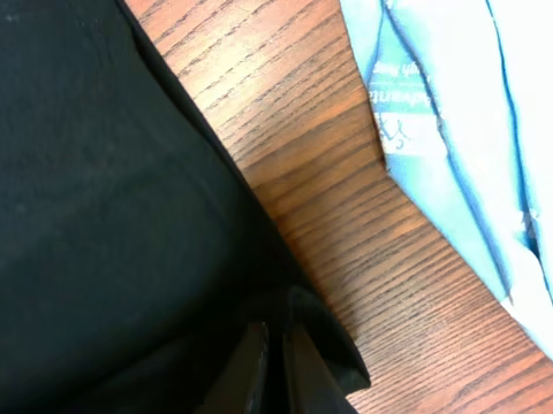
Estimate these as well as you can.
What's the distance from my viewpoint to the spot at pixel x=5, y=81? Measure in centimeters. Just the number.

16.6

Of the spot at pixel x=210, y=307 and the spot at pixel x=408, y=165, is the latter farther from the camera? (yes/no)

No.

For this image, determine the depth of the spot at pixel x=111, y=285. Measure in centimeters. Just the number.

18.9

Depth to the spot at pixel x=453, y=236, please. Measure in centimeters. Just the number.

17.7

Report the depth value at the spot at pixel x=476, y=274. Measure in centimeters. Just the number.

18.3

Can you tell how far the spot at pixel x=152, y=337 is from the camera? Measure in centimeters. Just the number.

19.6

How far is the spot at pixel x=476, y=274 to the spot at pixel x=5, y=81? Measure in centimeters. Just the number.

23.9

